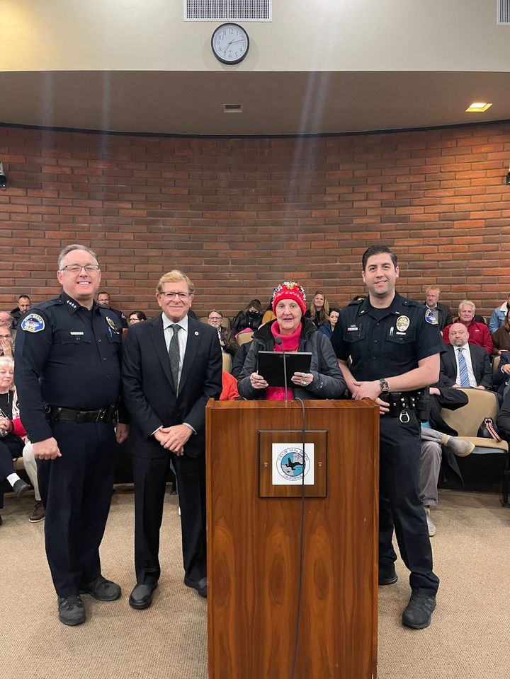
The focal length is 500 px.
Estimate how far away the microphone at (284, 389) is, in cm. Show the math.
Opposite edges: (280, 336), (283, 401)
Physical span parallel to the image plane ≈ 22.0 cm
Apparent span = √((283 - 280)² + (401 - 336)²) = 65 px
Depth = focal length · physical span / apparent span = 500 · 22.0 / 65 = 169.2 cm
